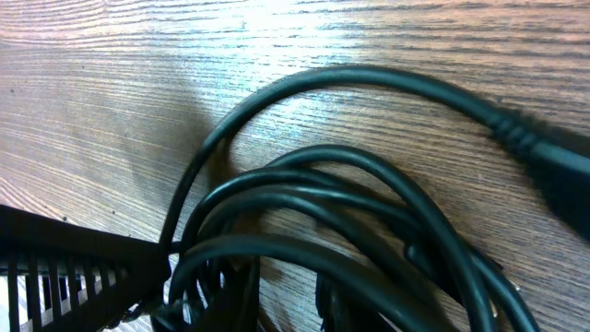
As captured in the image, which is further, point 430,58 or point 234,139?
point 234,139

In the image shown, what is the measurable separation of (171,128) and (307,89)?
0.08m

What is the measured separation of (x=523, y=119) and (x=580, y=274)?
41mm

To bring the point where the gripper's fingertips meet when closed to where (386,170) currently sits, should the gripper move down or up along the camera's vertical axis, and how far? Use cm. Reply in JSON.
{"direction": "up", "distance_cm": 3.3}

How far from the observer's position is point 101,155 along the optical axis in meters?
0.18

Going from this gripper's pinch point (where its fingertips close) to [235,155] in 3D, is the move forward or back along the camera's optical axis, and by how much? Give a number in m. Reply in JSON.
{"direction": "forward", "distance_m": 0.033}

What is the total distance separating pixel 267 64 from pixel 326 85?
0.03 metres

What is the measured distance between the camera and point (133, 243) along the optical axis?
0.12m

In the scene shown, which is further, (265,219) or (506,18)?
(265,219)

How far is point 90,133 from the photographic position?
18.8 cm

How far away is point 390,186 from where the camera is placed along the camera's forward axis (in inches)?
3.61

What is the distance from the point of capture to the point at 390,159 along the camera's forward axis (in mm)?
95

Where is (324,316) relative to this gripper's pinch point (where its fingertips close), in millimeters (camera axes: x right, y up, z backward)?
(12, -20, -13)

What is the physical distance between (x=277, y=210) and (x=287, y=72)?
0.05 meters

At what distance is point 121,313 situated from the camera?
10.4 centimetres

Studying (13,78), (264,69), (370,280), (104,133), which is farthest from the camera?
(13,78)

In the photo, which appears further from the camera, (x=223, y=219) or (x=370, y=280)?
(x=223, y=219)

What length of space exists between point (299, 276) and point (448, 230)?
5.9cm

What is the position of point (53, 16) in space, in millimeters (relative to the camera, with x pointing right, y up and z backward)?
(-158, 99, -197)

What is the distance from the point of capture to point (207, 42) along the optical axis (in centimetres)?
12.9

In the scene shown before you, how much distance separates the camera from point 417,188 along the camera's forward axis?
0.09 metres

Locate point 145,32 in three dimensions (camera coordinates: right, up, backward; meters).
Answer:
(-0.075, 0.067, -0.151)

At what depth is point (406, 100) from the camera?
91 millimetres

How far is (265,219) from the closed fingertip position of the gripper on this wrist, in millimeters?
32

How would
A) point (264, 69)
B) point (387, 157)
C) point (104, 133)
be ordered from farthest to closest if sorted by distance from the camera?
point (104, 133)
point (264, 69)
point (387, 157)

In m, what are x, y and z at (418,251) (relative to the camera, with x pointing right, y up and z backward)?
(0.039, -0.026, -0.091)

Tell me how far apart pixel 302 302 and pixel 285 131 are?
2.66 inches
